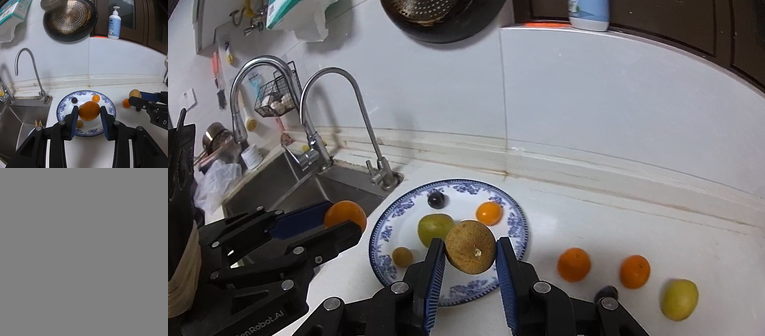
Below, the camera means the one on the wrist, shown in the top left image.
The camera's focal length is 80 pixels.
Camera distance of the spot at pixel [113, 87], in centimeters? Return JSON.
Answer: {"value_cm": 41.8}
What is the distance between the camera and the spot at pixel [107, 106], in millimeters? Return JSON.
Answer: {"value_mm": 293}
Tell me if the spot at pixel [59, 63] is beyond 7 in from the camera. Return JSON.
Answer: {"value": true}
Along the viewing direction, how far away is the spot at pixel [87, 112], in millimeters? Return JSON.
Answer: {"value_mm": 103}
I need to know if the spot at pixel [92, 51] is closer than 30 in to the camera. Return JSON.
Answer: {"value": true}
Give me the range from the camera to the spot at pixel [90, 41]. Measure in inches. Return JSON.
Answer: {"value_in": 12.5}
